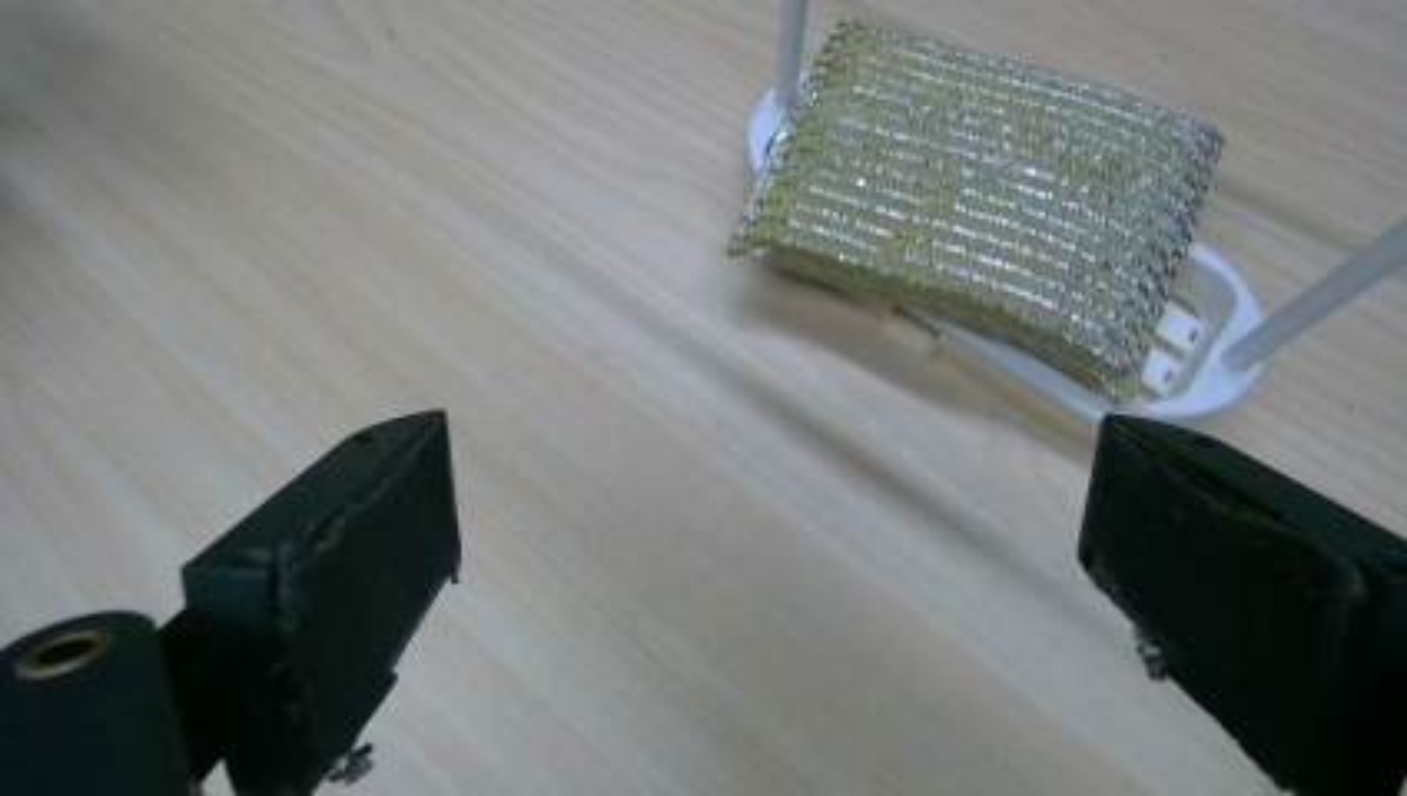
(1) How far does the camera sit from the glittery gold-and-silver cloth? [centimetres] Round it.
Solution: 21 cm
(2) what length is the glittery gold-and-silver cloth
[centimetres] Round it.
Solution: 13 cm
